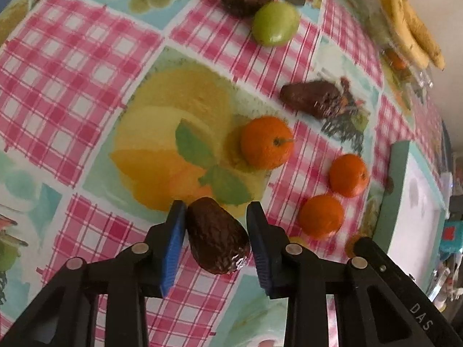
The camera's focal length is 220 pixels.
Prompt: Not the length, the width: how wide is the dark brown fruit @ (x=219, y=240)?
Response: 0.029 metres

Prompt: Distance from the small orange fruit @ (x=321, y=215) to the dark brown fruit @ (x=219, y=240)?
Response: 0.085 metres

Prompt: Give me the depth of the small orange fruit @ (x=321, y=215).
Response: 0.141 metres

